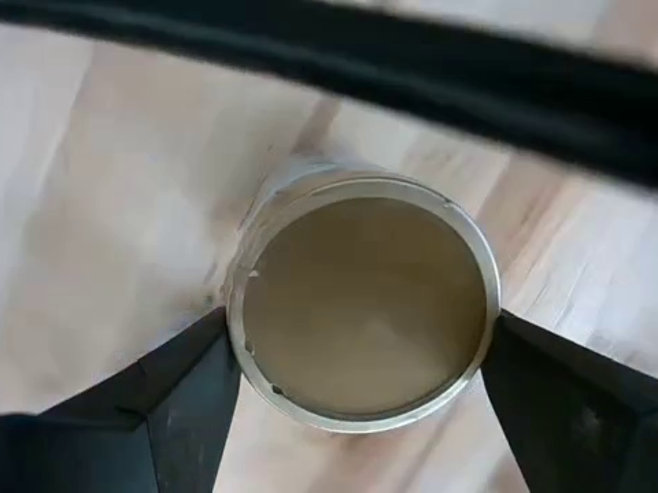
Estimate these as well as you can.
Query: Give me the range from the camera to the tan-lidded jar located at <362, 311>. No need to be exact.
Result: ~97 mm
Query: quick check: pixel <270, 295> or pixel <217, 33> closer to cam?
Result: pixel <270, 295>
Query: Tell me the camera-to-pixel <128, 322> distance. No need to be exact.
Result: ~207 mm
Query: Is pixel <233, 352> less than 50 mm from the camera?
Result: no
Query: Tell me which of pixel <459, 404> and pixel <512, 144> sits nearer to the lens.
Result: pixel <512, 144>
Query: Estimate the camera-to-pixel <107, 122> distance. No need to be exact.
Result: ~184 mm
